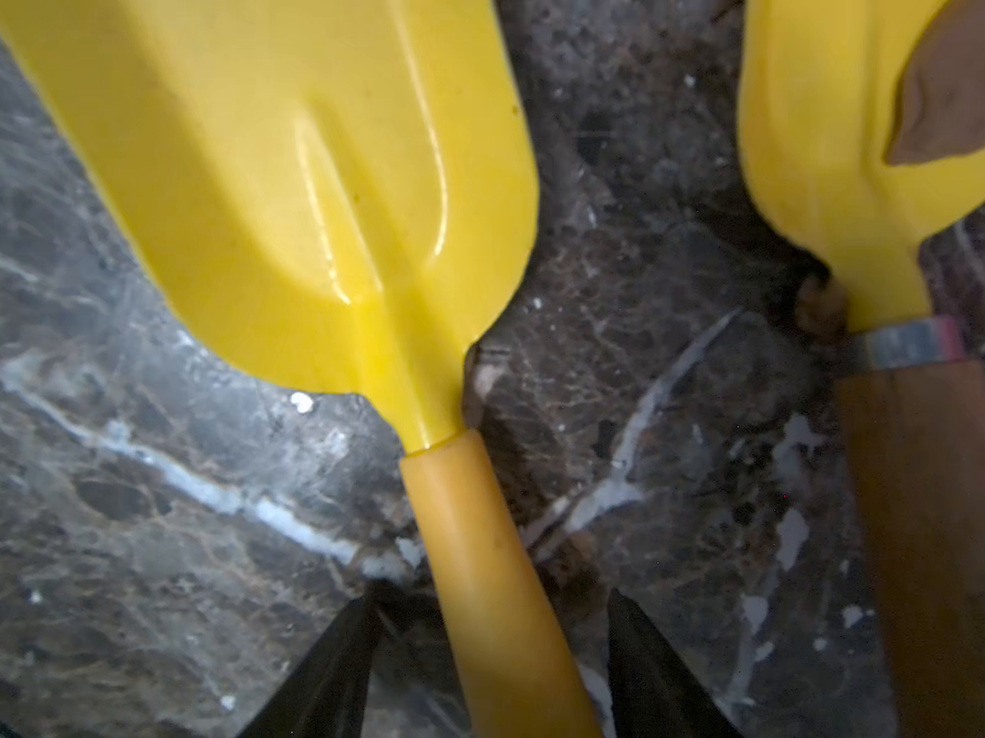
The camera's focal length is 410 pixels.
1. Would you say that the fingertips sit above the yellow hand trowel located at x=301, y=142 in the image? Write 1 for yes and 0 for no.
0
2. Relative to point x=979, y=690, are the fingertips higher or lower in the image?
higher
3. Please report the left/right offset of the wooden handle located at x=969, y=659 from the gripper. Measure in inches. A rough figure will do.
right by 3 inches
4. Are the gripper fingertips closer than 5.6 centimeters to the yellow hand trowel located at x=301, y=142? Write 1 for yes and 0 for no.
0
